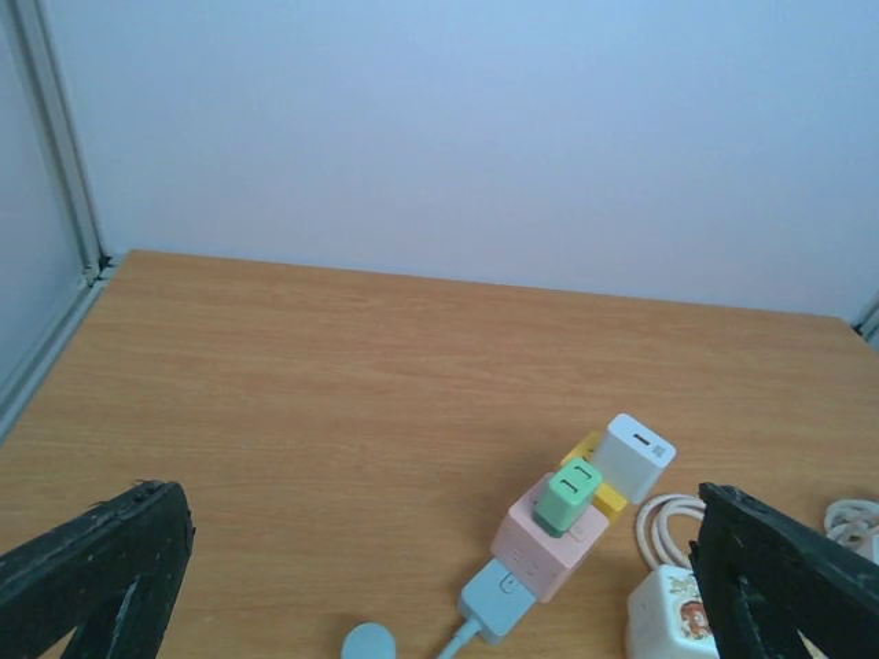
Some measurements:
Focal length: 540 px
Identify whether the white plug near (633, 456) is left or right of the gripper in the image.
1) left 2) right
2)

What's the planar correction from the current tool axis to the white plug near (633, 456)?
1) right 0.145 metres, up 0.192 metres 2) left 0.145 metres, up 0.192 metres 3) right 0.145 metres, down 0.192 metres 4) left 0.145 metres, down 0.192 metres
3)

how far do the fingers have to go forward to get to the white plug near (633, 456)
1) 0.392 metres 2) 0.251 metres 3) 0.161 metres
2)

